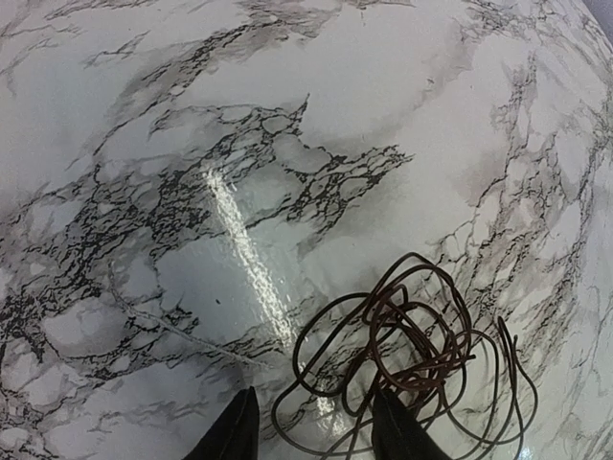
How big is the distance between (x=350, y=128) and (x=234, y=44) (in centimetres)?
7.1

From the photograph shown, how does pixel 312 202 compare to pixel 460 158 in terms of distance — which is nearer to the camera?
pixel 312 202

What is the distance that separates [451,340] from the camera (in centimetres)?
14.1

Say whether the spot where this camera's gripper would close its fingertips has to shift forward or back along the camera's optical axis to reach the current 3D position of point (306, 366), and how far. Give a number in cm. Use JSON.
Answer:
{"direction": "forward", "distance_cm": 3.1}

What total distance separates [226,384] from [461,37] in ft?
0.813

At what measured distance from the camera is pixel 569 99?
21.2 centimetres

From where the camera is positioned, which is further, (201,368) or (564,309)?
(564,309)

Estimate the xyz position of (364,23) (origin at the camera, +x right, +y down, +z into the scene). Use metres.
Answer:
(0.030, -0.123, 0.158)

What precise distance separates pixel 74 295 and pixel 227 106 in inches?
4.04

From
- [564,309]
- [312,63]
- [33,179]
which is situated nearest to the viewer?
[33,179]

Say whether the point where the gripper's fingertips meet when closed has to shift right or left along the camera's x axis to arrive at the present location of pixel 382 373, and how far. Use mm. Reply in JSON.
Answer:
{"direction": "right", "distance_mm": 29}

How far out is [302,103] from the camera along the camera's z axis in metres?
0.140

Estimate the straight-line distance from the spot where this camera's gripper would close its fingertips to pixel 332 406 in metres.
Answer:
0.037

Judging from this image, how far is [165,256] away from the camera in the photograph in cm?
11.6

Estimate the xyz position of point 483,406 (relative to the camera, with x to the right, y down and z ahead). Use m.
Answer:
(0.093, 0.093, 0.143)

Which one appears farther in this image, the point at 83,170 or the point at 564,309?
the point at 564,309

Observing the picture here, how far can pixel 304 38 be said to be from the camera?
146 mm

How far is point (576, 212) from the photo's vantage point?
0.187 meters

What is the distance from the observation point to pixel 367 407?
128 mm

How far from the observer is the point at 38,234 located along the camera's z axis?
102 millimetres

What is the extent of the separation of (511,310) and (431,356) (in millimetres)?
61

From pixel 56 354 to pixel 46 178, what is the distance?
2.92 inches

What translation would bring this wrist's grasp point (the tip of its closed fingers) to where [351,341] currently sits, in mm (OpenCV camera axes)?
(15, -9, 37)

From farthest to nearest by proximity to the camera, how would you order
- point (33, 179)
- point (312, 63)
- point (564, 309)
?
point (564, 309) → point (312, 63) → point (33, 179)

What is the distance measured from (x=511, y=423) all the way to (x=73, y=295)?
23.8 centimetres

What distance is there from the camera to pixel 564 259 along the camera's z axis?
6.90 inches

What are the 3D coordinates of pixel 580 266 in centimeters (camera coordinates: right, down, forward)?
(19.8, 2.2, 18.1)
